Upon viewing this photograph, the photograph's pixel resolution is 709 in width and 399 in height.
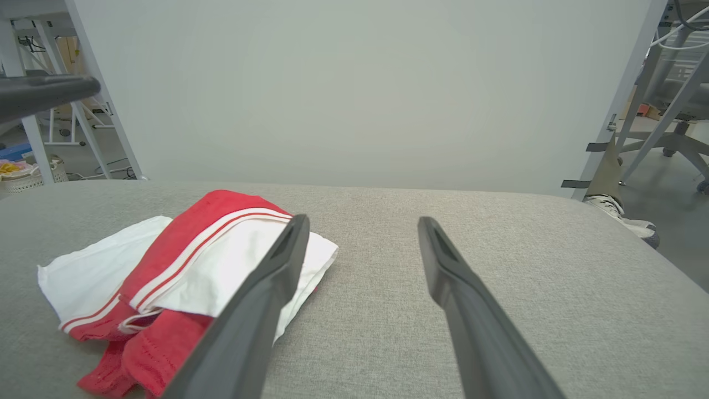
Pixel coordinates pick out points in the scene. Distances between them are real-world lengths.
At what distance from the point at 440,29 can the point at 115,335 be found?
62.6 centimetres

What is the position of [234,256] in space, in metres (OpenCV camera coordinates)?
(-0.087, 0.043, 0.198)

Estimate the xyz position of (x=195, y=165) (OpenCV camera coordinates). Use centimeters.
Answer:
(-43.1, -8.8, 73.8)

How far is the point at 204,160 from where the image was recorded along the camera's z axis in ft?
2.383

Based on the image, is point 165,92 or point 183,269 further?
point 165,92

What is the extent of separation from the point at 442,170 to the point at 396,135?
0.464 feet

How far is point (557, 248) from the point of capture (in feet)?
1.013

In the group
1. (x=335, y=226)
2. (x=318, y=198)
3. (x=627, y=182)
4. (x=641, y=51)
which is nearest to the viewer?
(x=335, y=226)

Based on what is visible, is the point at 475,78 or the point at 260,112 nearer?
the point at 475,78

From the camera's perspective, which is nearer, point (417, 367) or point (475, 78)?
point (417, 367)

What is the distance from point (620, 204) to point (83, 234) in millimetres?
1146

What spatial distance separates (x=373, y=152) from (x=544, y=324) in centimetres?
49.2

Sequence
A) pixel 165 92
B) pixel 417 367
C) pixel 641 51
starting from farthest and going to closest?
pixel 165 92 > pixel 641 51 > pixel 417 367

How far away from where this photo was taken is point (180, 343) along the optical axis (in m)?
0.165

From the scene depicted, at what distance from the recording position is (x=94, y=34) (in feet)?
1.948

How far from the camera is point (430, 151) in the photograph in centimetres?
63.2

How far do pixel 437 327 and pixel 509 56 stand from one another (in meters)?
0.536

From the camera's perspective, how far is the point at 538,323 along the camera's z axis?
8.77 inches

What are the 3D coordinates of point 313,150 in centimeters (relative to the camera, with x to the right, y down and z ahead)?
(-9.7, -11.7, 66.9)

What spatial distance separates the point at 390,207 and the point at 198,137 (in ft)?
1.884

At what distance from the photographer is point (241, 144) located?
2.253ft

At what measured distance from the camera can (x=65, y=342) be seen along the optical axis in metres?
0.208

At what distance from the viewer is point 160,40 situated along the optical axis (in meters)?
0.583
